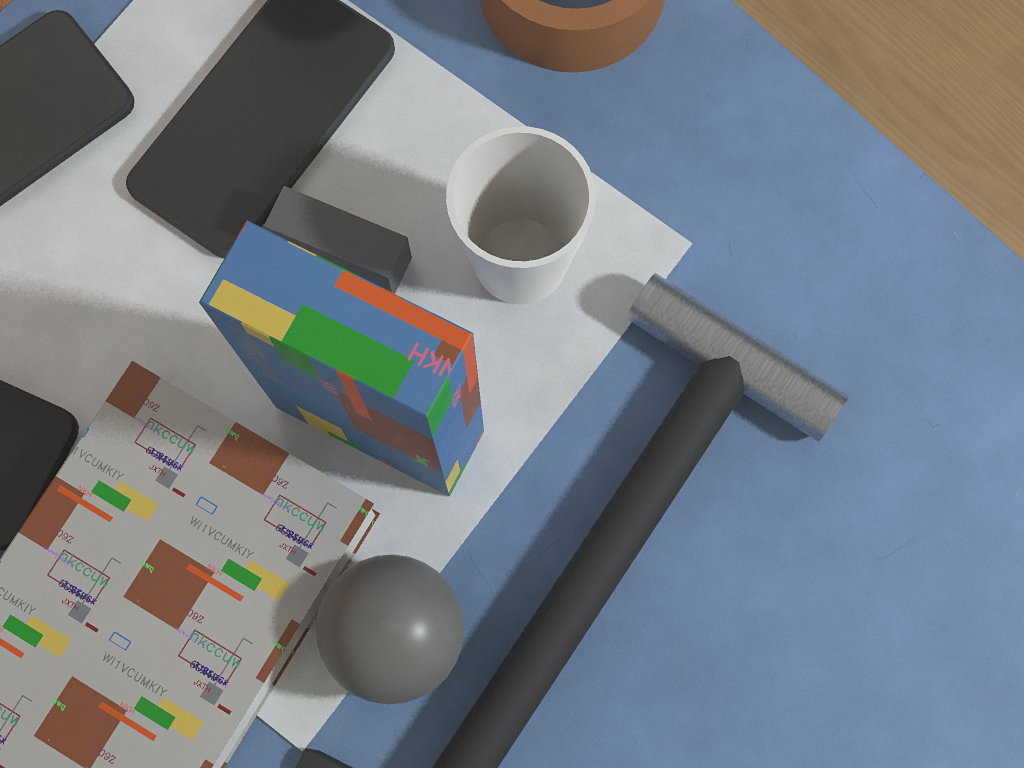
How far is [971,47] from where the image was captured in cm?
158.4

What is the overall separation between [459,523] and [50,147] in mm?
281

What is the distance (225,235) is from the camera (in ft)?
2.465

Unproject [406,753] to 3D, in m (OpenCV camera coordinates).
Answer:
(-0.049, 0.172, 0.704)

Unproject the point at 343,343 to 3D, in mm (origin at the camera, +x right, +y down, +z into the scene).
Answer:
(-62, -15, 555)

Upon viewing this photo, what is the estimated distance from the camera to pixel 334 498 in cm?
69.6

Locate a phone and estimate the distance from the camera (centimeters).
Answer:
[259,118], 76.5 centimeters

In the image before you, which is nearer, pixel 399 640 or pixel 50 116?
pixel 399 640

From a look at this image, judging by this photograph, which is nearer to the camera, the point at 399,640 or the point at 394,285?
the point at 399,640

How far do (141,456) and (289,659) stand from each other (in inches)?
4.63

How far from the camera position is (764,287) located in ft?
2.476

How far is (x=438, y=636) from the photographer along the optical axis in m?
0.658

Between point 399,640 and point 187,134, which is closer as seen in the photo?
point 399,640

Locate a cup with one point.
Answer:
(521, 210)

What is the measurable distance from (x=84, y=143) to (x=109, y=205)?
1.37 inches

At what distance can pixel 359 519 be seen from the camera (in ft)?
2.277

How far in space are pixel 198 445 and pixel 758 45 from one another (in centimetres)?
35.2

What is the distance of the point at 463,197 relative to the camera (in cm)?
69.2

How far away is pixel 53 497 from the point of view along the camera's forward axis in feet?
2.286
